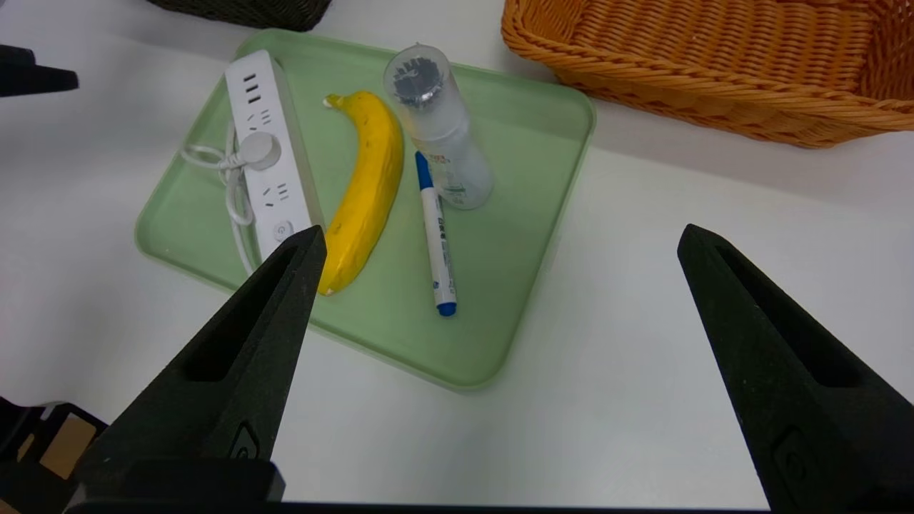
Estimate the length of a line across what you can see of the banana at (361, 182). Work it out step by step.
Real size ≈ 16.2 cm
Opposite edges: (359, 272), (364, 92)
Apparent size = sqrt((364 - 359)^2 + (272 - 92)^2) = 180 px
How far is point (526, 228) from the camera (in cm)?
37.5
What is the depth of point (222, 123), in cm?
47.4
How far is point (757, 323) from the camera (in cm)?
8.5
